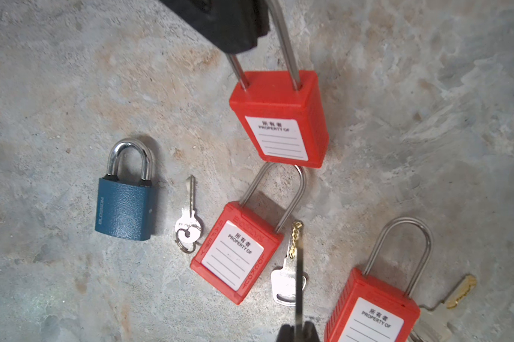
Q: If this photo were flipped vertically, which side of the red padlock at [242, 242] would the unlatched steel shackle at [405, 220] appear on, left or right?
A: right
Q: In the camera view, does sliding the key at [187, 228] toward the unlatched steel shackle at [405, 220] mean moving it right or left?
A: right
